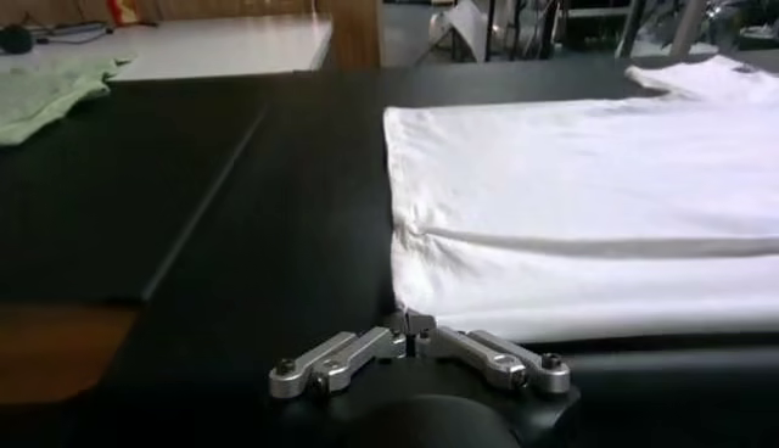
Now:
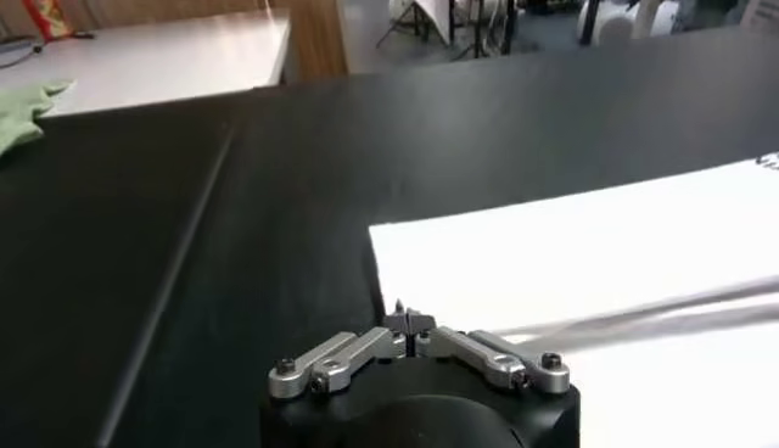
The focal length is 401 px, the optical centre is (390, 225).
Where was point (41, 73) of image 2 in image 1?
[110, 49]
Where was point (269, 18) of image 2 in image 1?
[313, 20]
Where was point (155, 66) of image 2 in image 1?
[208, 50]
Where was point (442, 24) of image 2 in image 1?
[478, 50]
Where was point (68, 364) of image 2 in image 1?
[117, 251]
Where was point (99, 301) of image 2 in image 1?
[144, 211]
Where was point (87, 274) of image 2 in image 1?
[136, 192]
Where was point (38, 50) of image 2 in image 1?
[110, 31]
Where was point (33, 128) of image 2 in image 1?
[101, 86]
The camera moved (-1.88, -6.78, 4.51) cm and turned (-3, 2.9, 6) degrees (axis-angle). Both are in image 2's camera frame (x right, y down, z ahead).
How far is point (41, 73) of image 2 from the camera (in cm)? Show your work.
Same point in image 1: (110, 49)
Lens distortion: small
Corrected for the turn = (110, 49) rotated by (3, -2.9, -6) degrees = (52, 49)
Shift in y = 49 - 73 = -24 px
Pixels from centre = 49 - 225 = -176 px
Depth = (focal length * move down - pixels from centre * move ahead) / shift = (401 * (-6.78) - (-176) * 4.51) / (-24) = (-2718.78 - (-793.76)) / (-24) = -1925.02 / (-24) = 80.2 cm
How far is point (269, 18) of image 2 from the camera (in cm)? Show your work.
Same point in image 1: (313, 20)
Lens distortion: small
Corrected for the turn = (313, 20) rotated by (3, -2.9, -6) degrees = (266, 1)
Shift in y = 1 - 18 = -17 px
Pixels from centre = 1 - 225 = -224 px
Depth = (focal length * move down - pixels from centre * move ahead) / shift = (401 * (-6.78) - (-224) * 4.51) / (-17) = (-2718.78 - (-1010.24)) / (-17) = -1708.54 / (-17) = 100.5 cm
